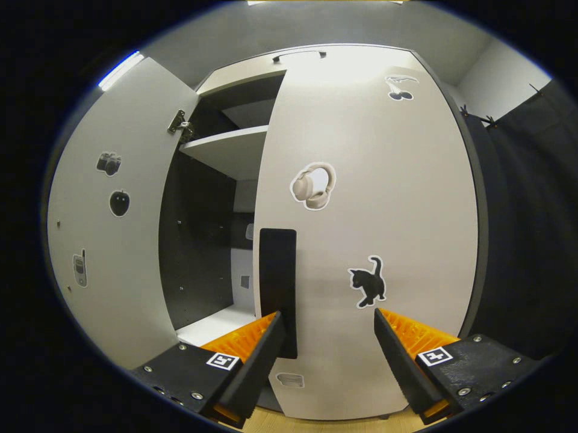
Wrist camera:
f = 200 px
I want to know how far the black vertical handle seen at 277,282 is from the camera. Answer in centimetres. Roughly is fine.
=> approximately 15cm
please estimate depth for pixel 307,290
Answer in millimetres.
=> approximately 178mm
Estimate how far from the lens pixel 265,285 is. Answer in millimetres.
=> approximately 152mm
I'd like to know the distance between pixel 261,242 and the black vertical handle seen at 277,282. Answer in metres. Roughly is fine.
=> approximately 0.04m
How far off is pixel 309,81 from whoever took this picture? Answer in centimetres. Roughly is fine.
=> approximately 23cm
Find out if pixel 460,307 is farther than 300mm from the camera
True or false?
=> false
